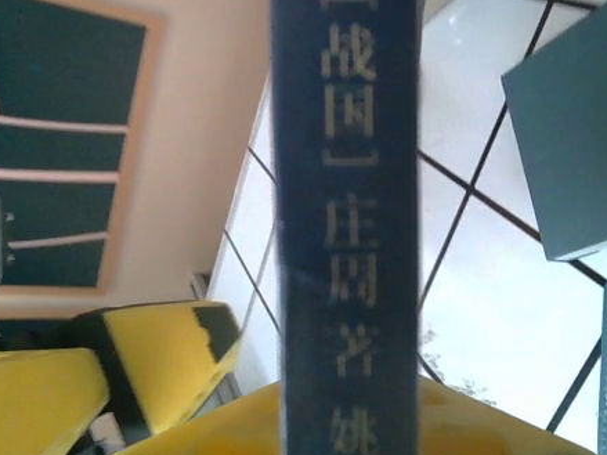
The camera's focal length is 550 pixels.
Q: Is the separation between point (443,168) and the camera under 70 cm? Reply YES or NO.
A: YES
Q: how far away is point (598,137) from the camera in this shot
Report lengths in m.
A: 0.21
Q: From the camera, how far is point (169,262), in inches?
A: 26
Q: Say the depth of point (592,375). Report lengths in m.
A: 0.22
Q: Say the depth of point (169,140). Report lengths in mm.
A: 578
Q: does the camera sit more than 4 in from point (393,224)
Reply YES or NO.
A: NO
